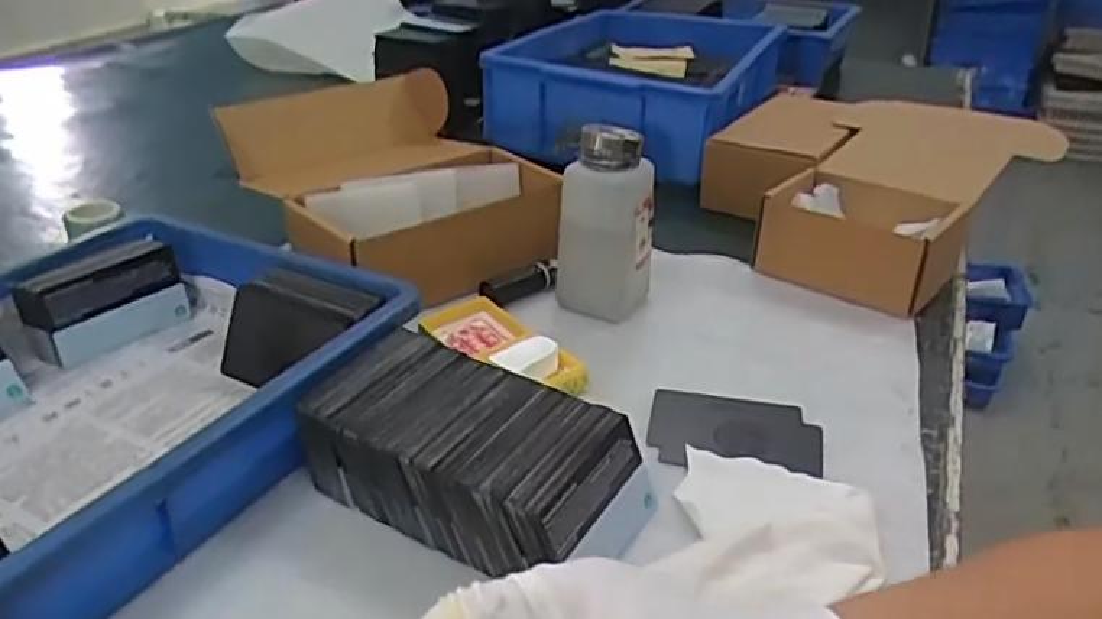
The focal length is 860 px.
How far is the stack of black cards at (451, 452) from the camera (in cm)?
42.2
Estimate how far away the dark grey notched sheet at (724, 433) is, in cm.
48.5
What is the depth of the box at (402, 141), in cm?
65.5
